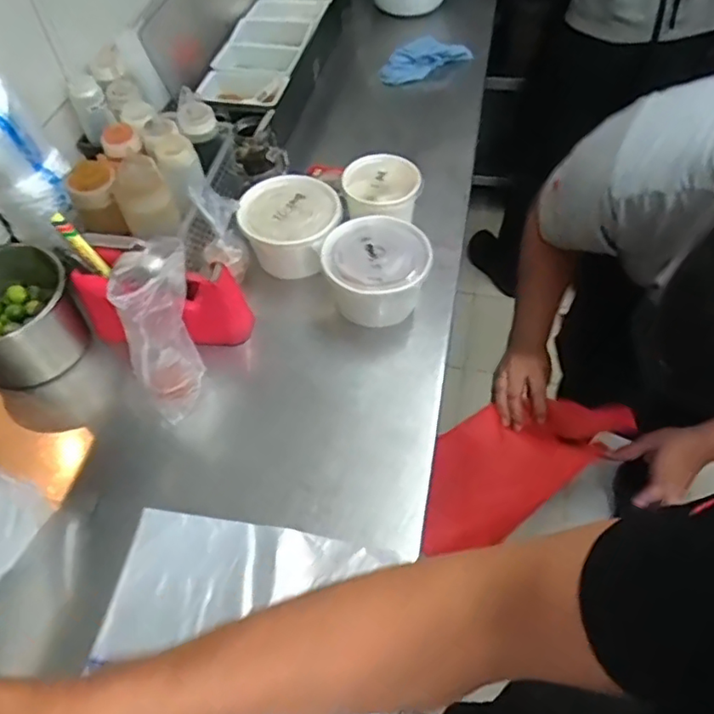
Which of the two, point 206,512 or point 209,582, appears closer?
point 209,582

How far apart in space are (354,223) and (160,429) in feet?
1.139

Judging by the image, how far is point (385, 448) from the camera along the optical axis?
0.666 meters

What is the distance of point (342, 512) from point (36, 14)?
30.53 inches

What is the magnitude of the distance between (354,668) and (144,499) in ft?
1.319

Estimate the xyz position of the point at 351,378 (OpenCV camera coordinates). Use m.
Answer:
(-0.007, 0.027, 0.721)

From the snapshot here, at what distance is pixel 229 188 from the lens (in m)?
0.836

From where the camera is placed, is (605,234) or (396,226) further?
(396,226)

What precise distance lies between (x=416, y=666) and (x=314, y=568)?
0.271 metres

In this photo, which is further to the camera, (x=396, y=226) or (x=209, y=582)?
(x=396, y=226)

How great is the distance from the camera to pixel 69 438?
2.272 feet

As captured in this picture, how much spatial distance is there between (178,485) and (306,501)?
0.145m

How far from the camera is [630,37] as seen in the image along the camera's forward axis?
1.223 meters

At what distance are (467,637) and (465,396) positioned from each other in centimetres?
134.3

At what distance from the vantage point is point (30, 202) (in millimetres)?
720

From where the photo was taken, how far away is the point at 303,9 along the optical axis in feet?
3.548

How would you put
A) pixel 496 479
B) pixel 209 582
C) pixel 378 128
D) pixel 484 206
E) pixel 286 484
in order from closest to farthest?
pixel 209 582 < pixel 286 484 < pixel 496 479 < pixel 378 128 < pixel 484 206

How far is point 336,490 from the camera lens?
25.00 inches

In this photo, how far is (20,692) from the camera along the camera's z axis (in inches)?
12.45

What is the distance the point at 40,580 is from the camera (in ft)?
2.095

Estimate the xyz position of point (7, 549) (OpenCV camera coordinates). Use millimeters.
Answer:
(-337, 185, 567)

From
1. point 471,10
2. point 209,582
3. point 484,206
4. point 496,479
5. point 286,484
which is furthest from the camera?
point 484,206

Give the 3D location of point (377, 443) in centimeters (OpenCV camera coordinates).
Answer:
(2.4, 9.8, 66.7)
